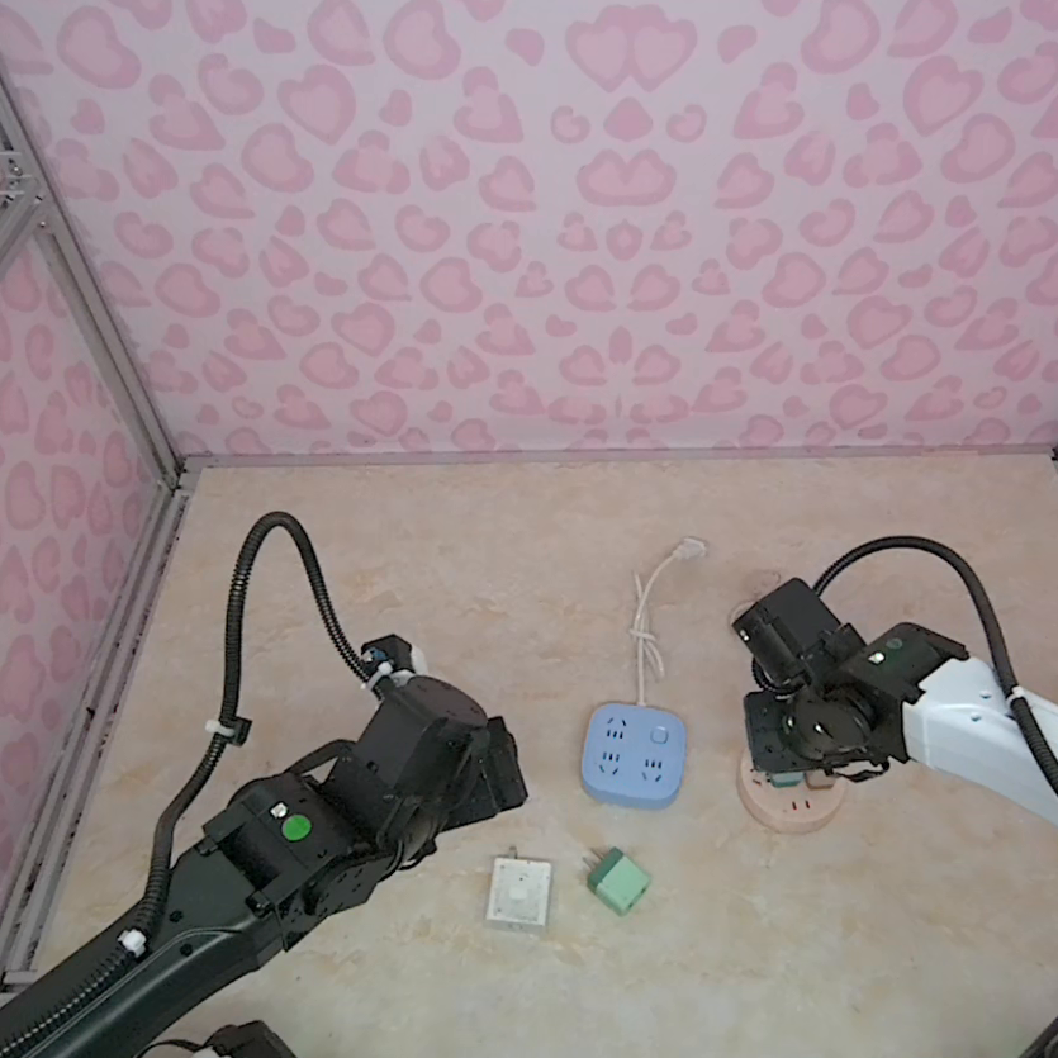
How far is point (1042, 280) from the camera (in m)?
1.074
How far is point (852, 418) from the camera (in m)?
1.230
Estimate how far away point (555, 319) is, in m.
1.112
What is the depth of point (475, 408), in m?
1.204
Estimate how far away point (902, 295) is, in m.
1.092
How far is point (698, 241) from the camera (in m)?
1.040
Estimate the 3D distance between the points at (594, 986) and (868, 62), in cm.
88.3
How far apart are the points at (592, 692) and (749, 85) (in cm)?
62.6
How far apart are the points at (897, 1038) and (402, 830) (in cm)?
50.1
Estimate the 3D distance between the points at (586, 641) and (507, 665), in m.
0.091
